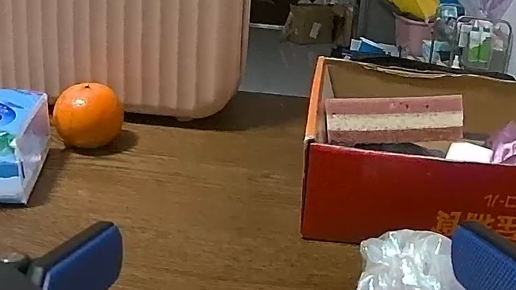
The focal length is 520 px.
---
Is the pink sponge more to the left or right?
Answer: right
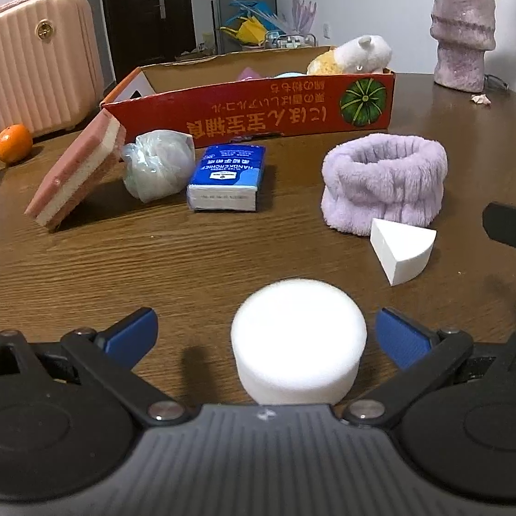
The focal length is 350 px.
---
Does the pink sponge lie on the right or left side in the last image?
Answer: left
